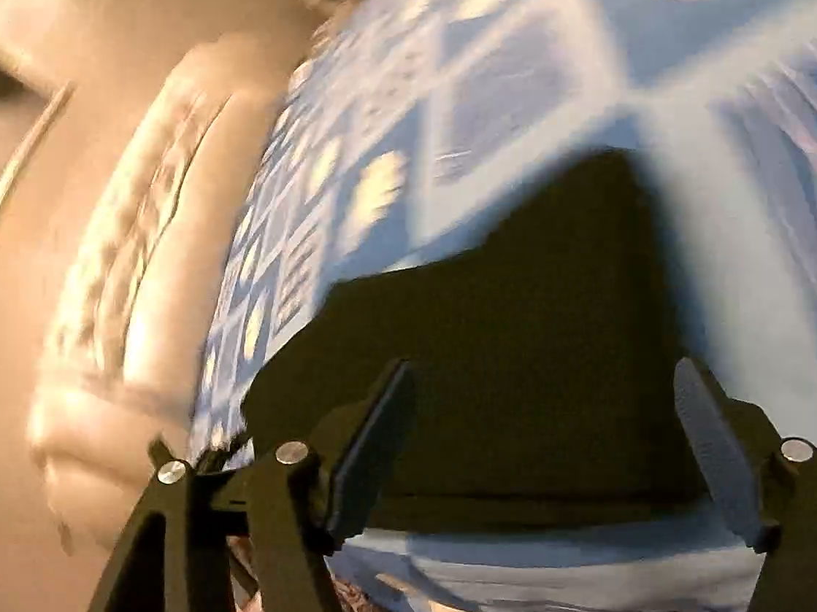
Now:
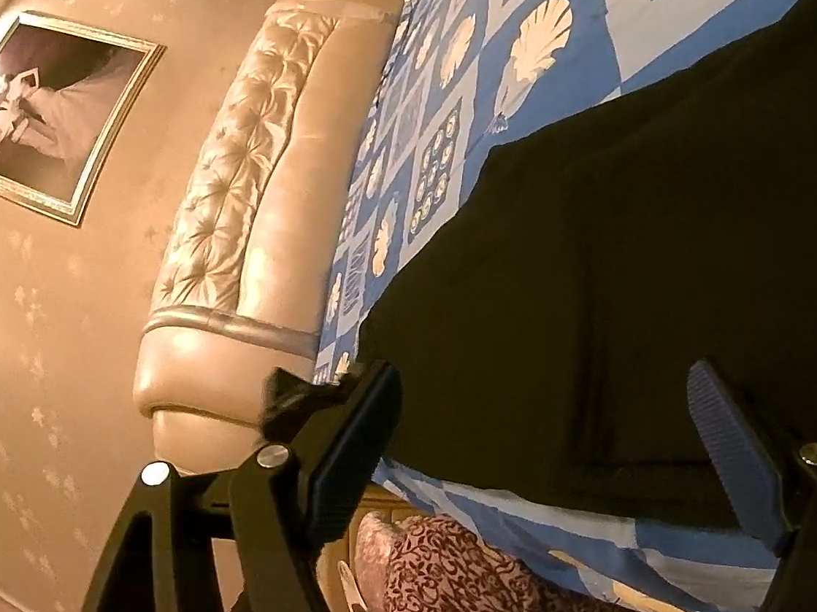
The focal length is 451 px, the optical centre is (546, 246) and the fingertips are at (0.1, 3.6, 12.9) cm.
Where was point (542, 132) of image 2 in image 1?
[368, 279]
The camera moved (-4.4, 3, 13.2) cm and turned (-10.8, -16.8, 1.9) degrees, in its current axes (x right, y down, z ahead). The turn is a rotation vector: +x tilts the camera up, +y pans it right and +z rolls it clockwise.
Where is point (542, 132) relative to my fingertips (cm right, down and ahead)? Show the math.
In image 1: (368, 279)
Lens distortion: too large to triangulate
Estimated depth ≈ 28.4 cm
Right of the camera = (x - centre x) · depth / focal length = (542 - 546) · 28.4 / 451 = -0.3 cm
Down from the camera = (y - centre y) · depth / focal length = (132 - 246) · 28.4 / 451 = -7.2 cm
From the fingertips = (right, down, depth) - fingertips = (-0.3, -7.2, 28.4) - (0.1, 3.6, 12.9) = (-0.4, -10.8, 15.5) cm
Would the fingertips close on that exact spot? no
